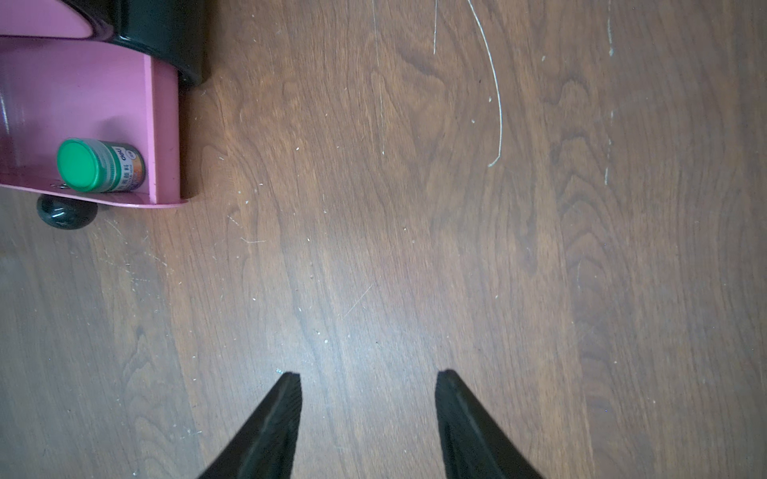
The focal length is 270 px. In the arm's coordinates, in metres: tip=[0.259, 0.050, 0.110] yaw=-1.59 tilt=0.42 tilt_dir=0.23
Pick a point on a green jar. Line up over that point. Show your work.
Green jar: pixel (100, 167)
Spot straight below the gripper: (390, 302)
Error right in the image ≈ -0.190 m
Error up in the image ≈ 0.086 m
Image right, in the arm's axes = (cos(yaw), sin(yaw)) = (cos(-1.59), sin(-1.59)) = (-0.019, -1.000)
Image up, in the arm's axes = (-sin(yaw), cos(yaw)) = (1.000, -0.019)
Move = error right × image right + error up × image up = -0.190 × (-0.019, -1.000) + 0.086 × (1.000, -0.019) = (0.090, 0.188) m
New position = tip + move = (0.259, 0.050) + (0.090, 0.188) = (0.349, 0.238) m
Length of the move = √(0.090² + 0.188²) = 0.208 m
Lined up before the move (within 0.02 m)? 0.208 ≥ 0.02, so no
